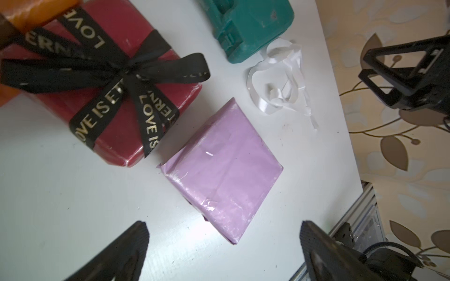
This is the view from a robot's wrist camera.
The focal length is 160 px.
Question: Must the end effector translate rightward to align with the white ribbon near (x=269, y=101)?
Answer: Yes.

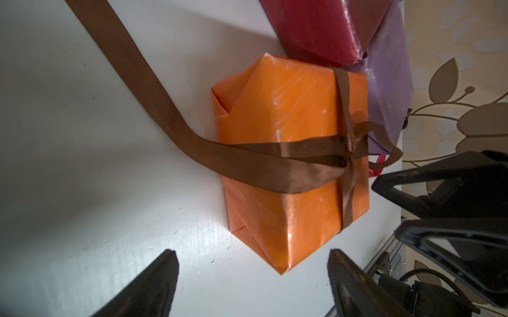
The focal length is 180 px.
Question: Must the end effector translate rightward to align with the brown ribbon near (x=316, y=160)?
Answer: Yes.

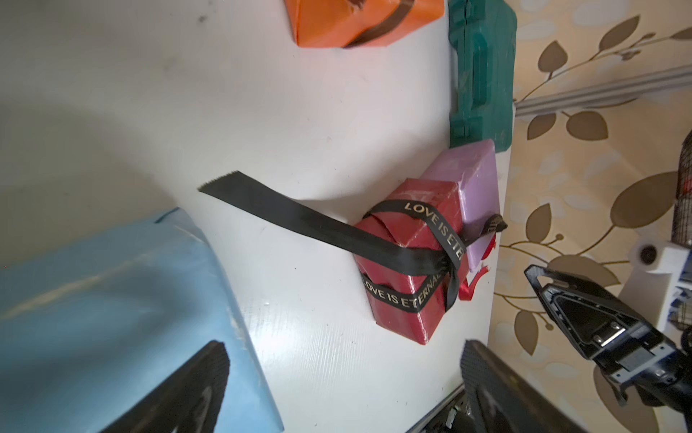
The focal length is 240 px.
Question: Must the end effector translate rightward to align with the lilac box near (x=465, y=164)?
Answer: Yes.

